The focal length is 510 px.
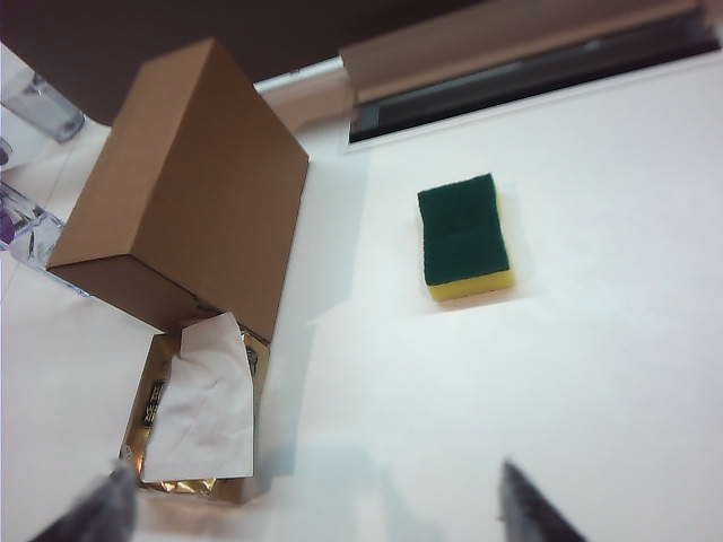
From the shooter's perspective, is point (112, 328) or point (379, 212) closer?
point (379, 212)

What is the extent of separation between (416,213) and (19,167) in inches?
30.39

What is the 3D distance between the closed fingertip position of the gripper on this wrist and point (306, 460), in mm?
347

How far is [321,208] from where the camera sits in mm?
558

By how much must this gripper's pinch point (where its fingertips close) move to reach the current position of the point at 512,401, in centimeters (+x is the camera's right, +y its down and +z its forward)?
(11.5, 6.0, 28.3)

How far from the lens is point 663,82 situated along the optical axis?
0.469 metres

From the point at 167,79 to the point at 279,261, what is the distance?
0.636 ft

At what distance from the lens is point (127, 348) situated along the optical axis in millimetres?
567

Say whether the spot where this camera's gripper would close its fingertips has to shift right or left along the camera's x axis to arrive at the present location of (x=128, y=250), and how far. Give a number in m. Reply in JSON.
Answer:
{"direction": "left", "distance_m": 0.157}

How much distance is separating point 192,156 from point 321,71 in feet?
1.080

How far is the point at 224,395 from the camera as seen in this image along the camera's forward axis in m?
0.412

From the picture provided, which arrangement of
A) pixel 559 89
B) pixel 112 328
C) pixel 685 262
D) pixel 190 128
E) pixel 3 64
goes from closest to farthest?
pixel 685 262 → pixel 190 128 → pixel 559 89 → pixel 112 328 → pixel 3 64

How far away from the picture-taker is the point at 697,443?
1.058 ft

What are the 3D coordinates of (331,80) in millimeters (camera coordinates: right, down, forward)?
(-47, -246, 670)

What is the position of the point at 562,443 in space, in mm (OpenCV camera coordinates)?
(132, 119, 352)

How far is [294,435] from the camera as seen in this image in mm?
435

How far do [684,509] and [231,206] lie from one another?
0.399m

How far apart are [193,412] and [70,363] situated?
0.271 m

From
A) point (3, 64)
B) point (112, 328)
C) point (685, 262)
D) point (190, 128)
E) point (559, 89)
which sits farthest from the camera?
point (3, 64)

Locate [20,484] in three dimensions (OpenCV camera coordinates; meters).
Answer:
(-0.358, 0.223, 0.529)

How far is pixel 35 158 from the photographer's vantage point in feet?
2.922

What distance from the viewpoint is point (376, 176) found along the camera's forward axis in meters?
0.549

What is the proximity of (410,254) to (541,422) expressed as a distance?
0.618ft

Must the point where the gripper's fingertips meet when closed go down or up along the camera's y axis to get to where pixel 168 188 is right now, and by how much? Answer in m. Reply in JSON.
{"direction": "up", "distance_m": 0.099}

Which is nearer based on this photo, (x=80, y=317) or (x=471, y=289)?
(x=471, y=289)

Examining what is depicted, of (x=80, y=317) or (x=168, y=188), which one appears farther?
(x=80, y=317)

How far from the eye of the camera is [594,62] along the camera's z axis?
1.692ft
